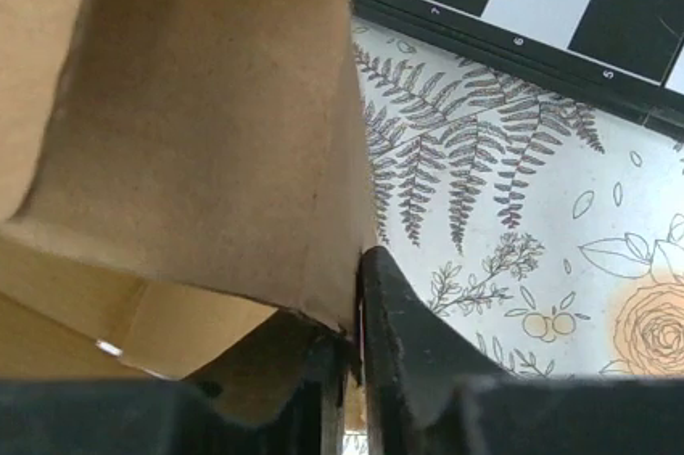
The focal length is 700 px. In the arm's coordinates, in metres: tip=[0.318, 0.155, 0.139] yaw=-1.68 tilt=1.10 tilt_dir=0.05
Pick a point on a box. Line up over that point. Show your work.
Box: pixel (18, 108)
Going straight down, the gripper lands at: (355, 262)
Offset right in the picture ≈ 0.002 m
Offset up in the picture ≈ 0.005 m
Picture right, in the arm's axes = (cos(yaw), sin(yaw)) = (cos(-1.68), sin(-1.68)) = (-0.109, -0.994)
Picture up, in the arm's axes = (-sin(yaw), cos(yaw)) = (0.994, -0.109)
Move = offset right · picture right + offset up · picture up = 0.002 · (-0.109, -0.994) + 0.005 · (0.994, -0.109) = (0.005, -0.003) m
Target = tip + move = (0.318, 0.155) + (0.005, -0.003) = (0.323, 0.152) m
Length of the move = √(0.005² + (-0.003)²) = 0.006 m
Lined up to begin with (within 0.02 m)? 0.006 < 0.02, so yes
